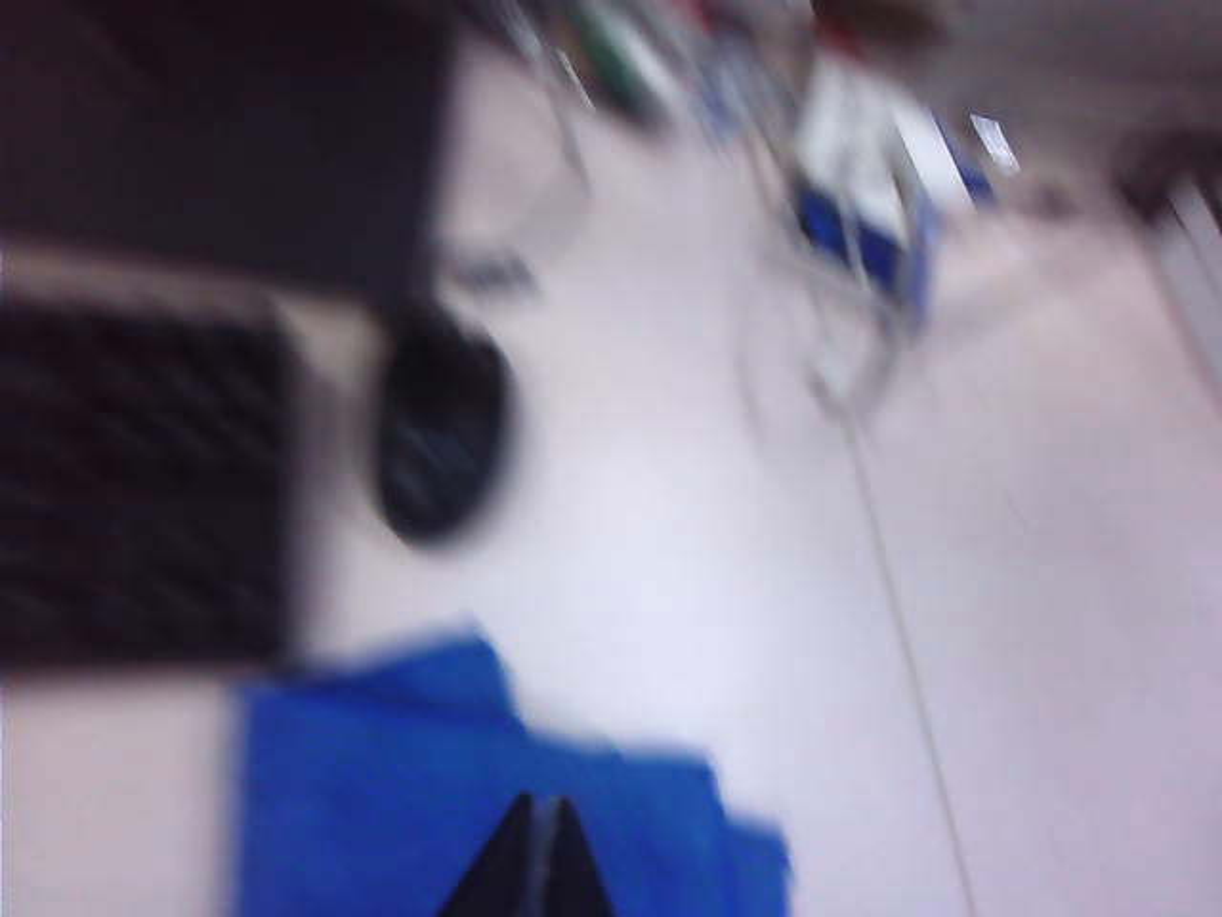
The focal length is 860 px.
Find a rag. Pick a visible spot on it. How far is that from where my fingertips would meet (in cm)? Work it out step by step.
Where the fingertips would meet: at (542, 808), depth ≈ 9.5 cm
Rag: at (382, 784), depth ≈ 28.7 cm
Forward = object depth - fingertip depth = 28.7 - 9.5 = 19.2 cm
Right of the fingertips ≈ -7.1 cm
Down from the fingertips ≈ 6.9 cm
Total distance = sqrt(forward^2 + right^2 + down^2) = sqrt(19.2^2 + (-7.1)^2 + 6.9^2) = 21.6 cm
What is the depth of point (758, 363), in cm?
46.5
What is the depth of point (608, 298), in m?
0.446
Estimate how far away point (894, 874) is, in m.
0.365
